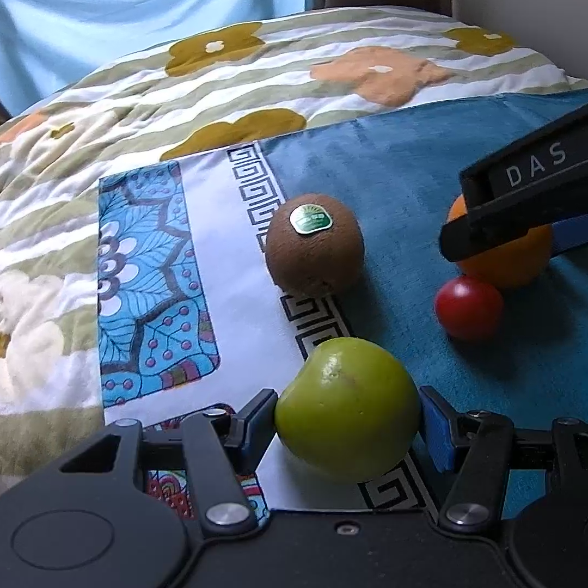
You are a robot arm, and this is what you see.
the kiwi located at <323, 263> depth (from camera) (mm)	188
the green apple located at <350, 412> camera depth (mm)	119
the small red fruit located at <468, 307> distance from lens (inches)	7.1
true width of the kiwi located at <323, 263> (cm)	4.8
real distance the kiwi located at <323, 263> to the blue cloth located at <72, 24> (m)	1.480
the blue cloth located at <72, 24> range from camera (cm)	87.8
